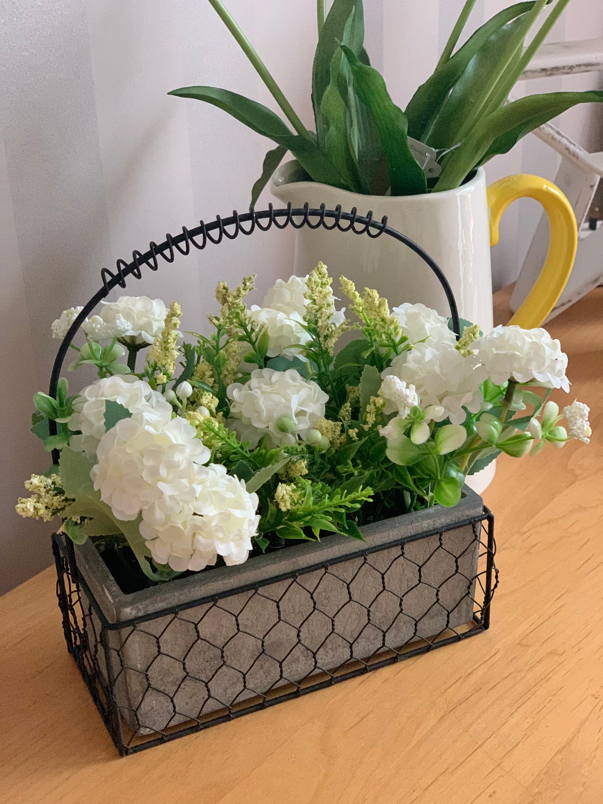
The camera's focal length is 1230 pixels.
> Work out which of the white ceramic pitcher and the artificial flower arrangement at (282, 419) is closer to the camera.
the artificial flower arrangement
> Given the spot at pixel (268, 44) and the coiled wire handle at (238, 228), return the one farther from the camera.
the spot at pixel (268, 44)
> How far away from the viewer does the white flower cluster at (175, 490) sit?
approximately 56.6 centimeters
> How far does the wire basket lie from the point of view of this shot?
approximately 64.3 centimeters
